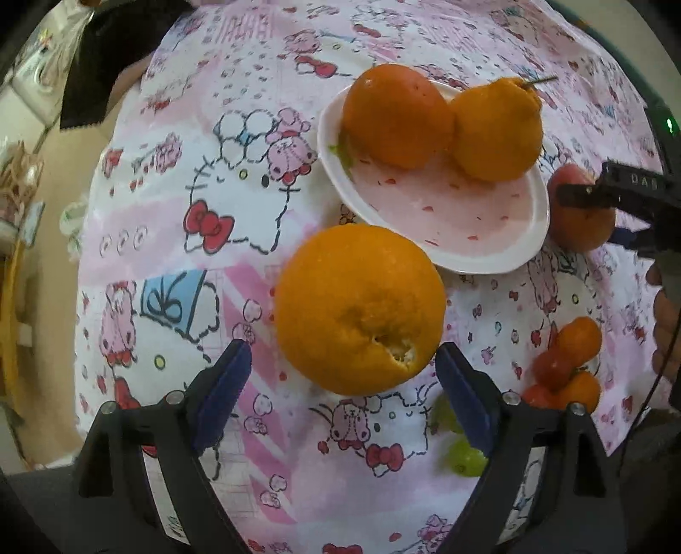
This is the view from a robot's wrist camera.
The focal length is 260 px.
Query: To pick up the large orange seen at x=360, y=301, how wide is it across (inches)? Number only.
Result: 2.7
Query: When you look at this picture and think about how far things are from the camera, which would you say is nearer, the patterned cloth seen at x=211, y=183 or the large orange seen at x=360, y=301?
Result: large orange
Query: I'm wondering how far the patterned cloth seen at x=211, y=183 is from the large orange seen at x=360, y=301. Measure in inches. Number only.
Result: 5.9
